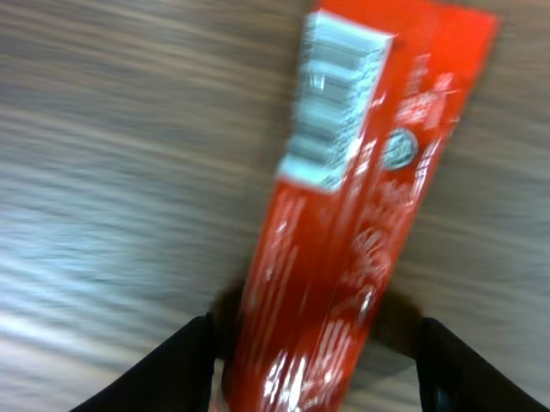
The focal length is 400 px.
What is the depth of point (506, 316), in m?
0.097
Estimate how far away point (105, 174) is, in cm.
9.1
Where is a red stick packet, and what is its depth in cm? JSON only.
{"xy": [395, 49], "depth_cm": 7.5}
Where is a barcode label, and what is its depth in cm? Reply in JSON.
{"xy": [346, 48], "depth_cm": 7.5}
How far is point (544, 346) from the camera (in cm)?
9.8
